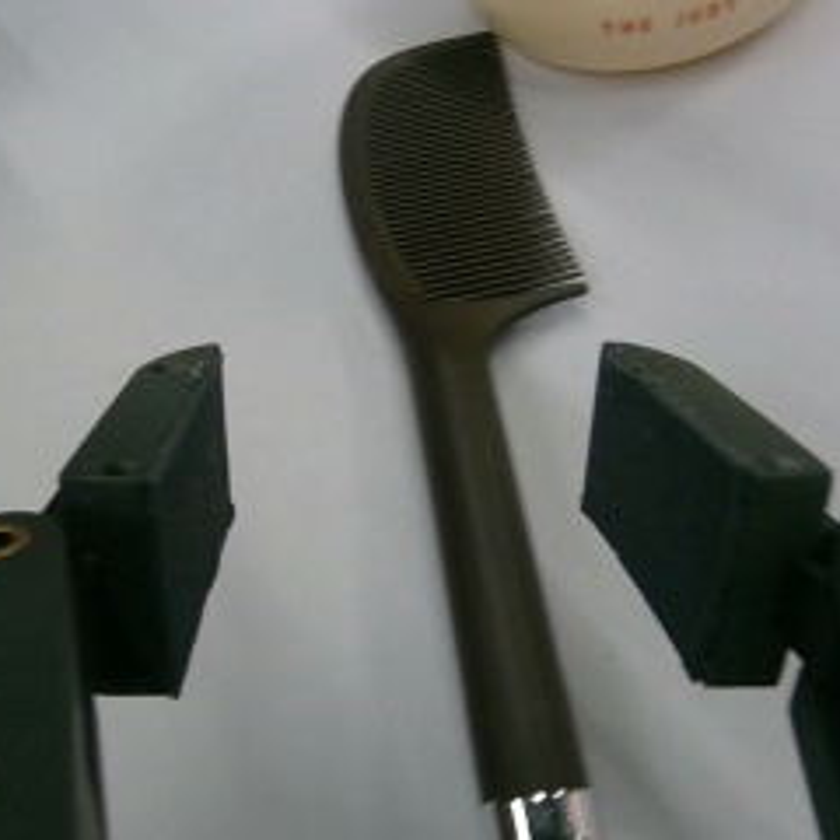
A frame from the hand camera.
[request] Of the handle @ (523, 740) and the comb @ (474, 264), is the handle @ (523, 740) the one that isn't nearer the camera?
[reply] no
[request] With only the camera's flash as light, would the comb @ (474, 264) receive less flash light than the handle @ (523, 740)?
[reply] yes
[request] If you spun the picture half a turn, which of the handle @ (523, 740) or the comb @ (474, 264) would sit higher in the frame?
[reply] the handle
